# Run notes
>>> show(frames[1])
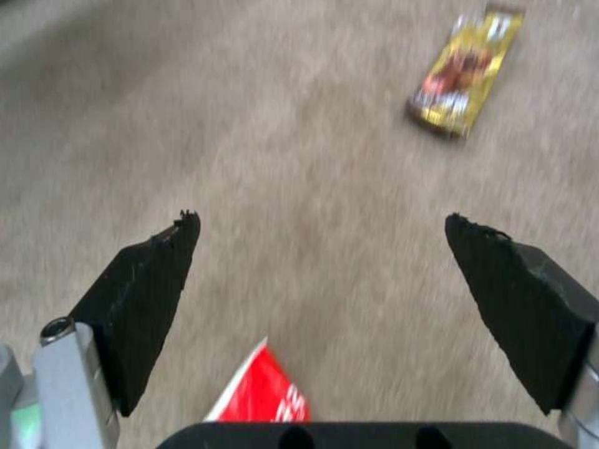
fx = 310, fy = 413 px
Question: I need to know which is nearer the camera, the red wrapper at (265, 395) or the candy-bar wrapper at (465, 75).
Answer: the red wrapper

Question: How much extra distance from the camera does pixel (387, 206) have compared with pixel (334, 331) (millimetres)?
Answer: 52 mm

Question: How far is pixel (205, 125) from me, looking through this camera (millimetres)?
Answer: 378 mm

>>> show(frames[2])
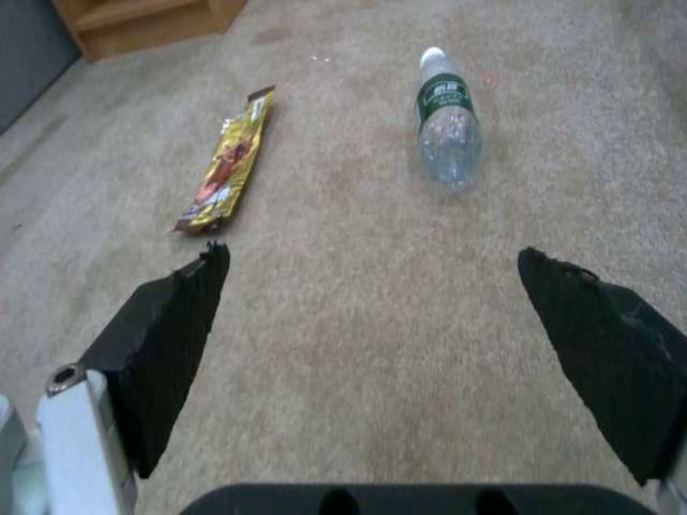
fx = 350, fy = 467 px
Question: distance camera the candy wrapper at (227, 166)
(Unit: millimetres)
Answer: 460 mm

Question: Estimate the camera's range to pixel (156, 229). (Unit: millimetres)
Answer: 433 mm

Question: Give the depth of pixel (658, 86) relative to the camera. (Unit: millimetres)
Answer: 362 mm

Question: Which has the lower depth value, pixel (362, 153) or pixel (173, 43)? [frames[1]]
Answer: pixel (362, 153)

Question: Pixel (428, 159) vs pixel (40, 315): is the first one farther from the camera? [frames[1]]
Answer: yes

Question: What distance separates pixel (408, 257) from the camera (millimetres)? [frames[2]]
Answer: 320 mm

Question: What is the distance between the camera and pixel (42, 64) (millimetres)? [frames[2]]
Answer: 819 mm

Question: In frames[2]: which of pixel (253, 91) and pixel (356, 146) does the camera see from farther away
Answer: pixel (253, 91)

